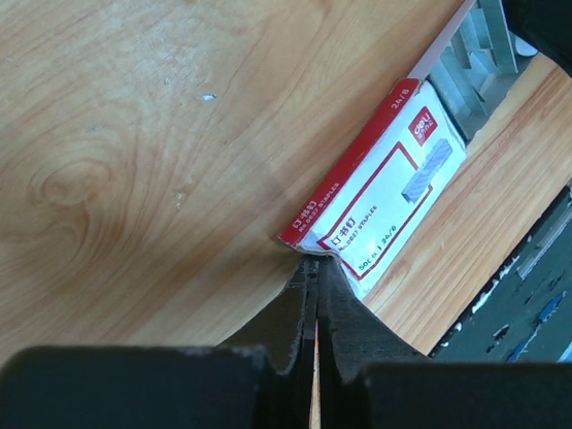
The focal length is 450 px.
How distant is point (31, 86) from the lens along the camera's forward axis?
0.323 ft

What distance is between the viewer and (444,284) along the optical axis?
19.9 cm

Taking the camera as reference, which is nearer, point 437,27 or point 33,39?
point 33,39

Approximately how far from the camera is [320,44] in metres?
0.130

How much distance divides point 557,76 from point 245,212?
0.535ft

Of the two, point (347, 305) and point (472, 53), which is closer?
point (347, 305)

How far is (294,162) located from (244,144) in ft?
0.059

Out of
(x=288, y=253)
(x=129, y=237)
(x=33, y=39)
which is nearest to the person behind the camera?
(x=33, y=39)

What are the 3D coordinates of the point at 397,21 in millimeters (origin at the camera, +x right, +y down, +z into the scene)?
(36, -63, 141)

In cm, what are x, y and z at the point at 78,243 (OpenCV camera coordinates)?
(-5.1, 0.7, 11.3)

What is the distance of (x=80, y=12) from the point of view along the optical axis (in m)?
0.099

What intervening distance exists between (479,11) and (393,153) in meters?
0.062

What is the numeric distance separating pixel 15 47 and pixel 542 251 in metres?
0.247

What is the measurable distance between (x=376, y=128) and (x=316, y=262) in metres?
0.047

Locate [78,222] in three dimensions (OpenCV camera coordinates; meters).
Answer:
(-0.050, 0.002, 0.112)

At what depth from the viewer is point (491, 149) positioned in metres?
0.186

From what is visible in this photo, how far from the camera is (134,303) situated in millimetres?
126

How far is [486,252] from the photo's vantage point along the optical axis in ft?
0.684

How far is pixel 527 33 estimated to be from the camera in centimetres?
15.2

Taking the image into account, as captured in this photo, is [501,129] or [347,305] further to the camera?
[501,129]

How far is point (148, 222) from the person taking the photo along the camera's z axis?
0.396ft

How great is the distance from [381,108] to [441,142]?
2.5cm

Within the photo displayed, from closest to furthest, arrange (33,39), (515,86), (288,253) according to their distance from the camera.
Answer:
(33,39)
(288,253)
(515,86)
